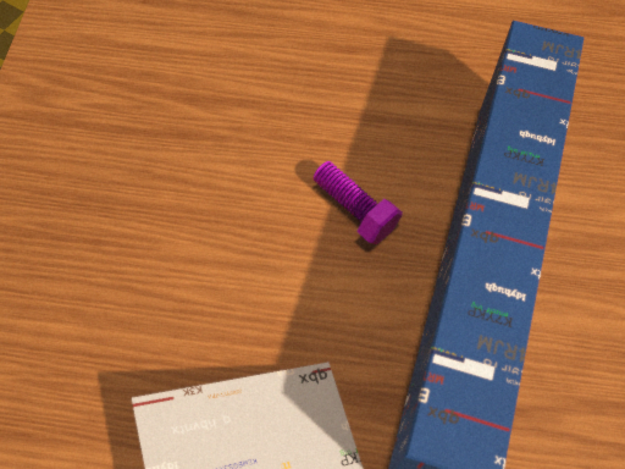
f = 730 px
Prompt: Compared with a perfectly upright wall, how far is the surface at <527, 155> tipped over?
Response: 90°

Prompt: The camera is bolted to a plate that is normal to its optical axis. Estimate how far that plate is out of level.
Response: 27°

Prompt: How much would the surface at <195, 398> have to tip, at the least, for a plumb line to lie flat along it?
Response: 70°

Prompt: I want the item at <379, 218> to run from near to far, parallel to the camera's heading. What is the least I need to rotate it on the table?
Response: 46°

